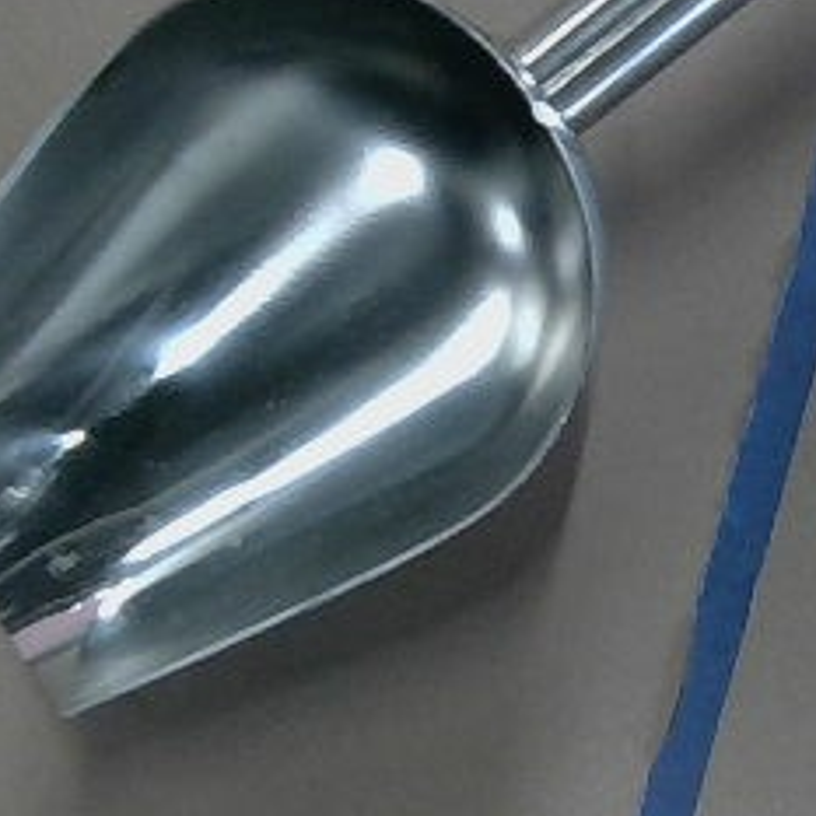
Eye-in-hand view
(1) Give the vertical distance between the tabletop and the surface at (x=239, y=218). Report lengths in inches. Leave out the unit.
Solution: 1.1
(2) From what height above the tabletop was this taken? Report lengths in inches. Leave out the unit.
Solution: 11.8
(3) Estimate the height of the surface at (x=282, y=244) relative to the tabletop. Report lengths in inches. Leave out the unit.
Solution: 1.0
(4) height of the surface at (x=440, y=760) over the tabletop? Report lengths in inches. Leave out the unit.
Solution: 0.0
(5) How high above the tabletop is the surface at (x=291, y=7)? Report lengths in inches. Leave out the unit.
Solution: 1.6
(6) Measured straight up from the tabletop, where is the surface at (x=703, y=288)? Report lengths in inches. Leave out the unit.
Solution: 0.0
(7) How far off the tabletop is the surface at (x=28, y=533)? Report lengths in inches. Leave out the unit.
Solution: 0.7
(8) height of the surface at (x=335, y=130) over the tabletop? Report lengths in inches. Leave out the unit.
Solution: 1.2
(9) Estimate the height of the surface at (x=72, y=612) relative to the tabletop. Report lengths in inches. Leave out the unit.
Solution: 0.8
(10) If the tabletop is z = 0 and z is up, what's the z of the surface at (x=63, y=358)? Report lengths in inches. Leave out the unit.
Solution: 1.0
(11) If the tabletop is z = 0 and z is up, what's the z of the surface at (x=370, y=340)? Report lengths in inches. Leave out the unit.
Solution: 0.9
